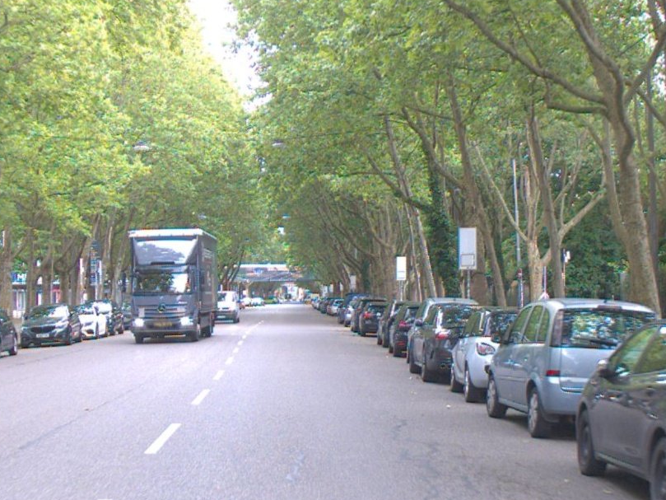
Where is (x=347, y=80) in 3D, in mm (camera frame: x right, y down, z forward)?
(412, -4481, 37084)

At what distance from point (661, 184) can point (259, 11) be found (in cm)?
1526

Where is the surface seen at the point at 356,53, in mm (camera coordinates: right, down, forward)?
(523, -4299, 30767)

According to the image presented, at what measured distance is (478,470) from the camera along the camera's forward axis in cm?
1210

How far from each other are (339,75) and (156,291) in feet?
41.1

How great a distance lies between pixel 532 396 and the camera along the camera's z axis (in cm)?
1618

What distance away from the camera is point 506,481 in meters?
11.5

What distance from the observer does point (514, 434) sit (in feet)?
51.9

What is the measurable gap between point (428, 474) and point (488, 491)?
2.87ft

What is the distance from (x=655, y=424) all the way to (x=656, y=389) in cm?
29

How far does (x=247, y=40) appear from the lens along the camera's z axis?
52877mm

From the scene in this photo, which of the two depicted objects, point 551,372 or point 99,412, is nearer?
point 551,372

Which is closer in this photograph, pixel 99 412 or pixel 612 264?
pixel 99 412

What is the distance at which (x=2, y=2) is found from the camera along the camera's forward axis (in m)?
33.3

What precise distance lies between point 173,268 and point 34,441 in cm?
3280

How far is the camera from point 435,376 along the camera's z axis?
2587 centimetres

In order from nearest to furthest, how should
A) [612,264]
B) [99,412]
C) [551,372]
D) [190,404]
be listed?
[551,372]
[99,412]
[190,404]
[612,264]

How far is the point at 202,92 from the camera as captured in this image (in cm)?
7270

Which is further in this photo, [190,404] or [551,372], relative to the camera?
[190,404]

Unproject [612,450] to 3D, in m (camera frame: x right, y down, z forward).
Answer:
(2.48, 1.69, 11.81)

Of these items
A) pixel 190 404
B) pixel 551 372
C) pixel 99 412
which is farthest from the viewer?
pixel 190 404

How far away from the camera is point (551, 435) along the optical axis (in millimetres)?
15622

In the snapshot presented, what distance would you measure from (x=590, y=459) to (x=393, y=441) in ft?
8.78
